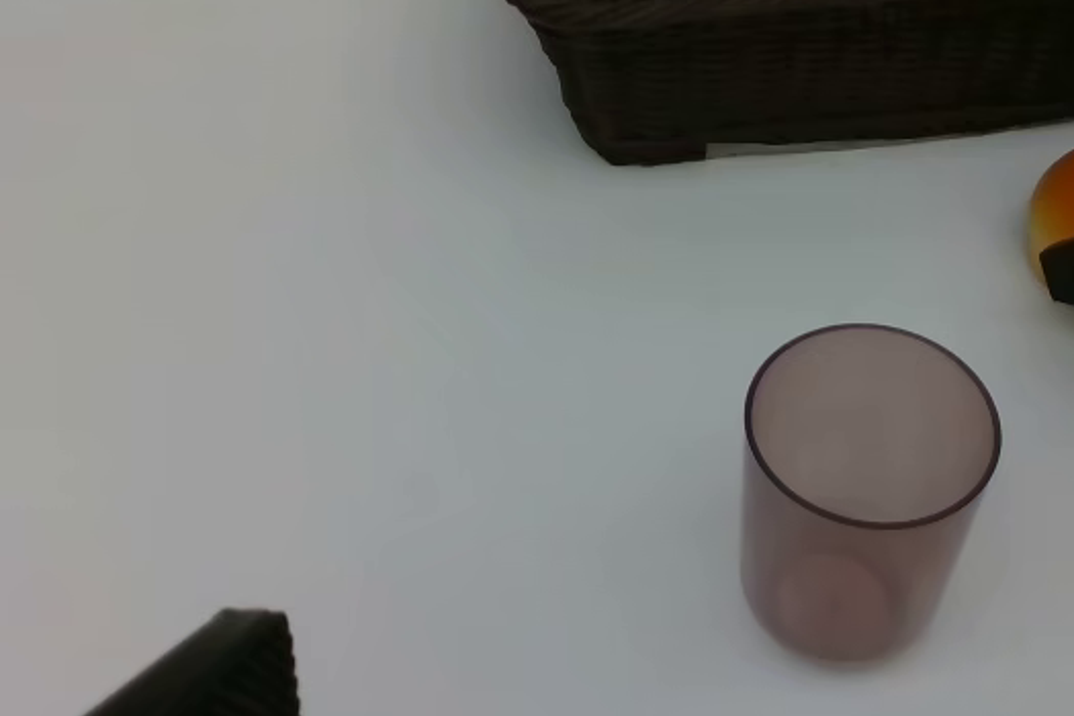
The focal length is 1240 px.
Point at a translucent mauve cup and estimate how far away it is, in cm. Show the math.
Location: (870, 424)
Opposite edges: (868, 660), (874, 327)
Size in pixels = √((874 - 868)² + (660 - 327)²) = 333 px
Physical size ≈ 10.3 cm
Distance from the camera = focal length · physical size / size in pixels = 1240 · 10.3 / 333 = 38.4 cm
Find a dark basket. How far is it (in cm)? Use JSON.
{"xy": [1034, 46], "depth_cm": 50.0}
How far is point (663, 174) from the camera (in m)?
0.536
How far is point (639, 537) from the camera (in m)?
0.421
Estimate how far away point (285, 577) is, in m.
0.411
